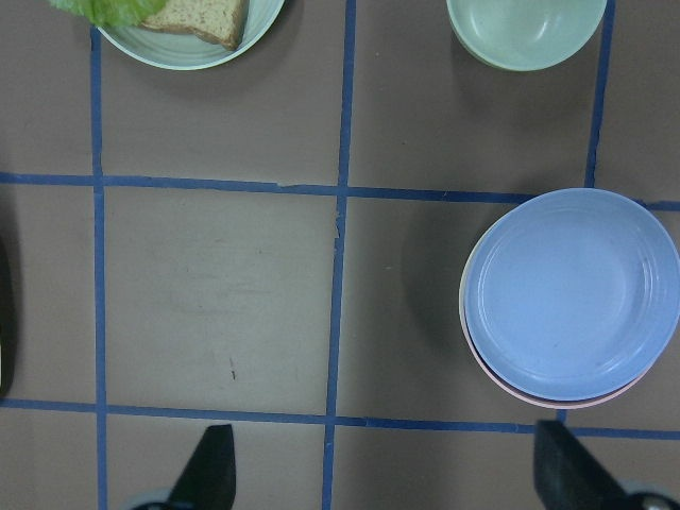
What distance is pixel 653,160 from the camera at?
Approximately 483 mm.
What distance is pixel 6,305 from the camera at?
Approximately 508 mm.
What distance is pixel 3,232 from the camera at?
Approximately 498 mm.
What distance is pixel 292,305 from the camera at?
Approximately 505 mm.
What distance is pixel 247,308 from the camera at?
Approximately 506 mm.
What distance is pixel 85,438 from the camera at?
Approximately 527 mm.
